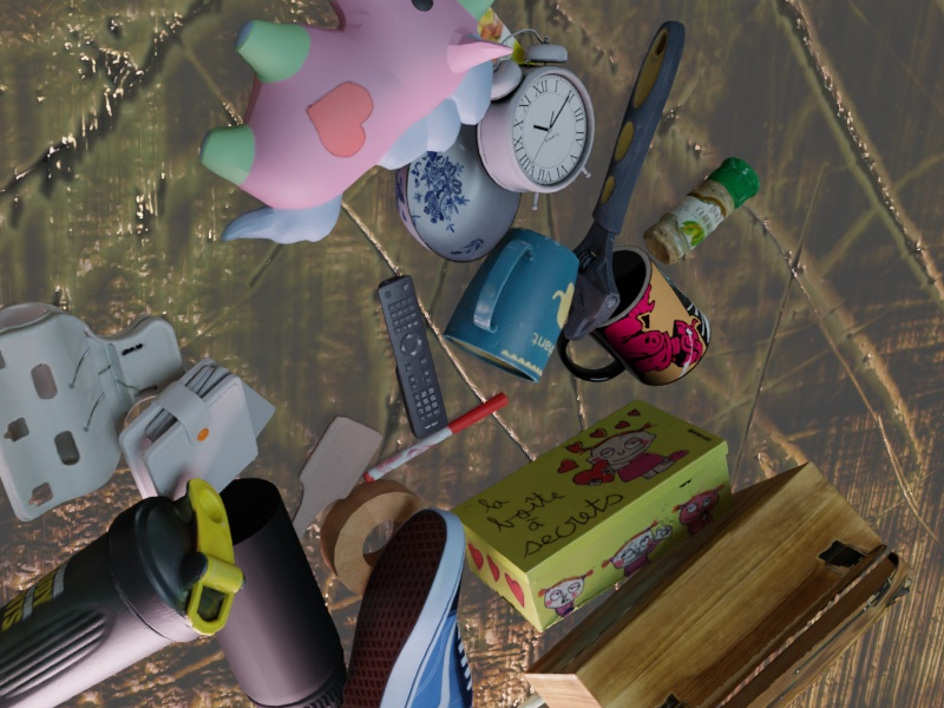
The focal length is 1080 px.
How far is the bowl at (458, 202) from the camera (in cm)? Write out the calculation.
Edge pixels: (425, 152), (491, 251)
Physical span ≈ 8.9 cm
Span in the image = √((491 − 425)² + (251 − 152)²) = 119 px
Distance = focal length × physical span / span in the image = 1080 × 8.9 / 119 = 80.8 cm
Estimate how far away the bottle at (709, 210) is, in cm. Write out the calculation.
Edge pixels: (652, 255), (752, 167)
Physical span ≈ 11.7 cm
Span in the image = √((752 − 652)² + (255 − 167)²) = 133 px
Distance = focal length × physical span / span in the image = 1080 × 11.7 / 133 = 95.0 cm
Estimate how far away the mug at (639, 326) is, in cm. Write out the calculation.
Edge pixels: (651, 258), (577, 377)
Physical span ≈ 12.1 cm
Span in the image = √((651 − 577)² + (377 − 258)²) = 140 px
Distance = focal length × physical span / span in the image = 1080 × 12.1 / 140 = 93.3 cm
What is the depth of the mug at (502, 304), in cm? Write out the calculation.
Edge pixels: (549, 238), (487, 362)
Physical span ≈ 10.9 cm
Span in the image = √((549 − 487)² + (362 − 238)²) = 139 px
Distance = focal length × physical span / span in the image = 1080 × 10.9 / 139 = 84.7 cm
